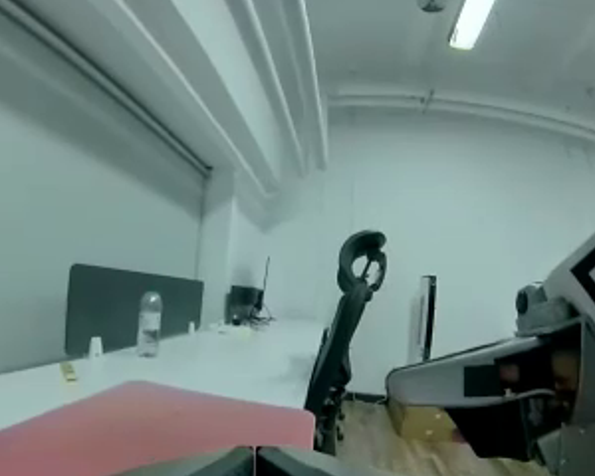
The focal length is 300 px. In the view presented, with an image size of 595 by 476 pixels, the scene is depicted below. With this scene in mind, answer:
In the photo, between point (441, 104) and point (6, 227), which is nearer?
point (6, 227)

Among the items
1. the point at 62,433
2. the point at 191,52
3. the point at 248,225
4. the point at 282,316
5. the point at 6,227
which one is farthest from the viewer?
the point at 282,316

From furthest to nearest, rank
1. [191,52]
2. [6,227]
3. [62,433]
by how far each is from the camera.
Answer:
[191,52] → [6,227] → [62,433]

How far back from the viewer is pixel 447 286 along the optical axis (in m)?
2.605

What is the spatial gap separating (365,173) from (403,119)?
735mm

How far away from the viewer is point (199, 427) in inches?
15.08

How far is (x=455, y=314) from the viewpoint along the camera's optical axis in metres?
2.542

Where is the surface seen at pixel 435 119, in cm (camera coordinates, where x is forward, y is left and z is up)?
(299.7, -141.0, 122.9)

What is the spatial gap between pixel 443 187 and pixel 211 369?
278.7 cm

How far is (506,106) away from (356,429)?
125.41 inches

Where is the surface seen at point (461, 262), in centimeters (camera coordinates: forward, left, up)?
(264.3, -150.3, -18.5)

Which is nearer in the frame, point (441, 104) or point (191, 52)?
point (191, 52)

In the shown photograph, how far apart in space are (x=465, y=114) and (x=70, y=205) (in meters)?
3.478

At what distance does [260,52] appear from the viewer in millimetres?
1289

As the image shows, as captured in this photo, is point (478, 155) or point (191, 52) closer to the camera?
point (191, 52)

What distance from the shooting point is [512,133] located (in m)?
2.900

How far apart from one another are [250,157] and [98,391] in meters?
2.053

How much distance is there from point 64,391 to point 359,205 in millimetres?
2713

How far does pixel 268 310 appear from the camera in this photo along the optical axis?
2.571 meters

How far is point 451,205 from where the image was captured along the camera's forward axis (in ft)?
9.105

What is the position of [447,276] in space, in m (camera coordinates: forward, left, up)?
(2.626, -1.365, -0.313)

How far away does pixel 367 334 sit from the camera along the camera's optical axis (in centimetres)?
257.8

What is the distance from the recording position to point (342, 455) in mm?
1563
